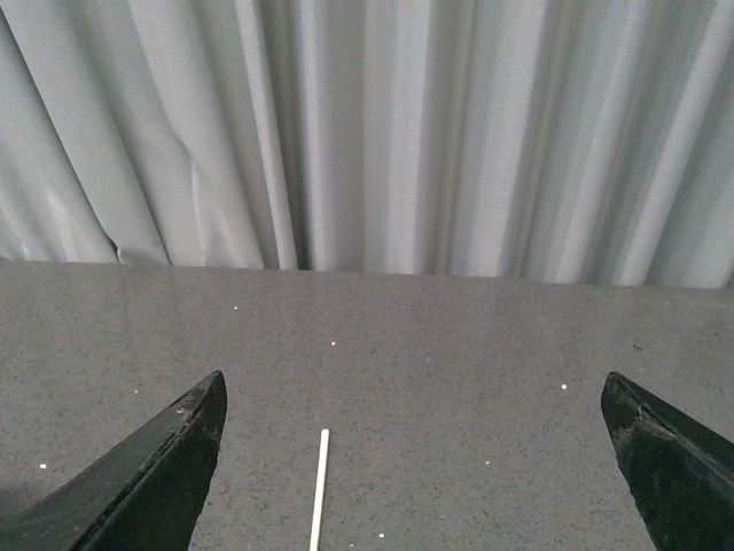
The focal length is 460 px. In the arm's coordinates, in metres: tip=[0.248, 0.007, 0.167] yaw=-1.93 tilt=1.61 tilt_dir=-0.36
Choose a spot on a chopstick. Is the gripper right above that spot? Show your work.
Chopstick: at (319, 488)
Where the gripper would land: below the picture
Gap right in the picture ≈ -0.055 m
Gap up in the picture ≈ 0.186 m
Picture right, in the arm's axes = (cos(yaw), sin(yaw)) = (cos(-1.93), sin(-1.93)) = (-0.352, -0.936)
Picture up, in the arm's axes = (-sin(yaw), cos(yaw)) = (0.936, -0.352)
Move = gap right · picture right + gap up · picture up = -0.055 · (-0.352, -0.936) + 0.186 · (0.936, -0.352) = (0.193, -0.014) m
Goal = tip + move = (0.248, 0.007) + (0.193, -0.014) = (0.441, -0.007) m
Length of the move = √(0.193² + (-0.014)²) = 0.194 m
Lined up (within 0.02 m)? 0.194 ≥ 0.02, so no
